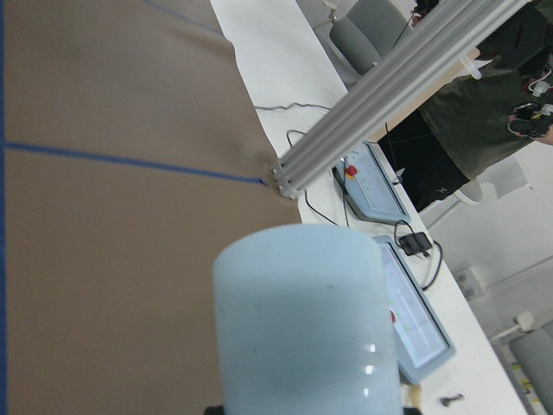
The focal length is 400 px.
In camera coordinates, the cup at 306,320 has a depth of 0.133m.
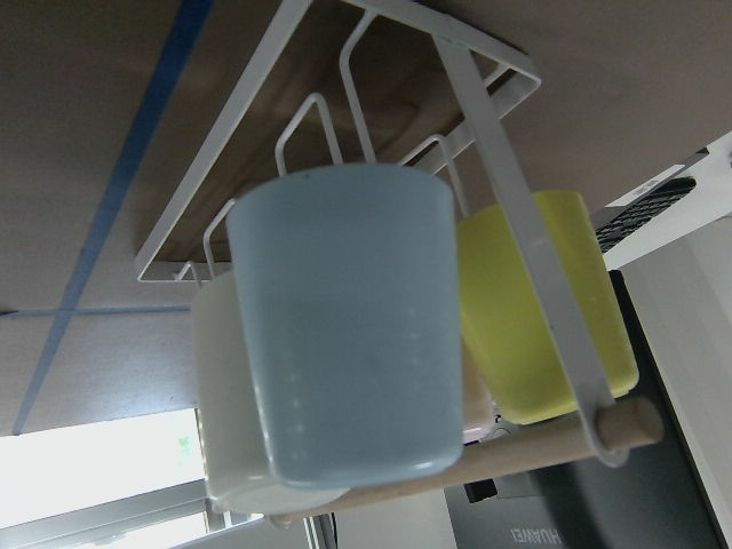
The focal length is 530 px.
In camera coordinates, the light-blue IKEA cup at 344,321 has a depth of 0.143m.
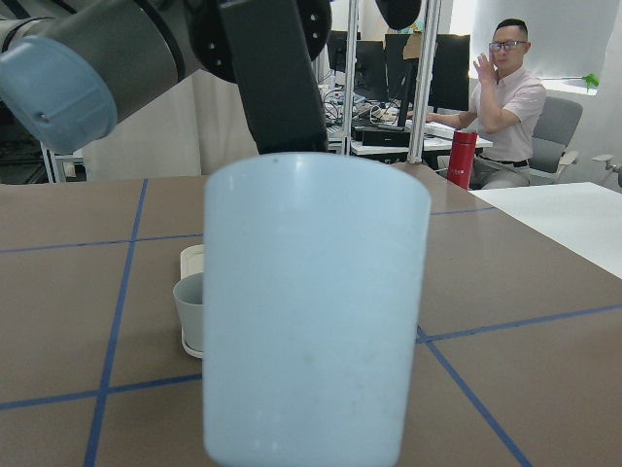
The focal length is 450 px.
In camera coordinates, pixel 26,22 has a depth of 0.337m.
